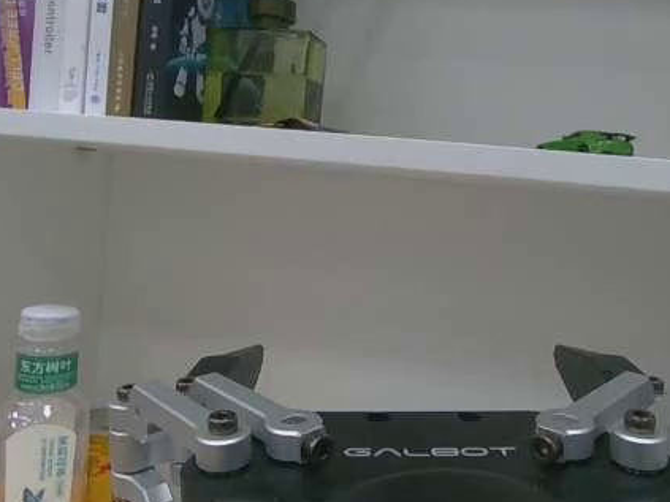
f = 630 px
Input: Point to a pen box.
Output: Can't see any pen box.
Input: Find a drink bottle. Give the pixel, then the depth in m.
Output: (35,453), 0.45m
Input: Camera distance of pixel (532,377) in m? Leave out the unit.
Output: 0.59
